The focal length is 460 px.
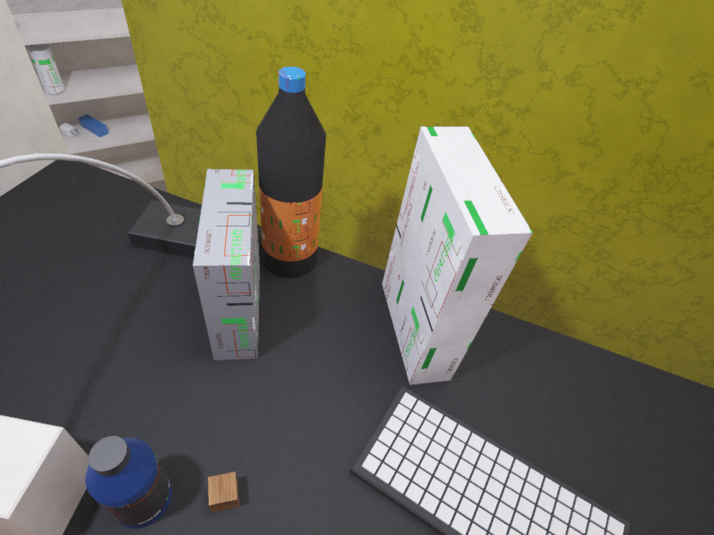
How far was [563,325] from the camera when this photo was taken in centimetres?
105.0

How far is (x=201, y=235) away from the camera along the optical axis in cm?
50.0

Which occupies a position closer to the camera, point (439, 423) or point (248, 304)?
point (248, 304)

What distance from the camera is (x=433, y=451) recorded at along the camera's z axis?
1.795 ft

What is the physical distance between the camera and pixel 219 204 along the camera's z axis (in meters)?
0.536

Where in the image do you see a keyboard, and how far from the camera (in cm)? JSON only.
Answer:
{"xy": [469, 479], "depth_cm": 53.3}

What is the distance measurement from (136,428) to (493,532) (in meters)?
0.423

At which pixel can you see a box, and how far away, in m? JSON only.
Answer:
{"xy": [449, 251], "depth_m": 0.466}

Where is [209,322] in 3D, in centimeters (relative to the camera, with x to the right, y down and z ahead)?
(-17.7, 6.6, 54.7)

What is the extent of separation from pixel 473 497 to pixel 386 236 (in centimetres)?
63.8

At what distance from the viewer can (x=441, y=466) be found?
1.759 ft

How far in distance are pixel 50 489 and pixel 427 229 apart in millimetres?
455

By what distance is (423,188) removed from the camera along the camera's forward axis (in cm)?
52.8

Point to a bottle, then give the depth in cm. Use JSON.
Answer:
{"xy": [128, 481], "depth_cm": 40.6}

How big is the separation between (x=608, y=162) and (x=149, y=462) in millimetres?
787

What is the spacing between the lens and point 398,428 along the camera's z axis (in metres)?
0.561

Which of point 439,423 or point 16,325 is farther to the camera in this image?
point 16,325

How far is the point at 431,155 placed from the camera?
49.9 centimetres

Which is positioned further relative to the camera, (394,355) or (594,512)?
(394,355)

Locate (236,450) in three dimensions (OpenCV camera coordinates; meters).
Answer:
(-0.142, 0.216, 0.538)
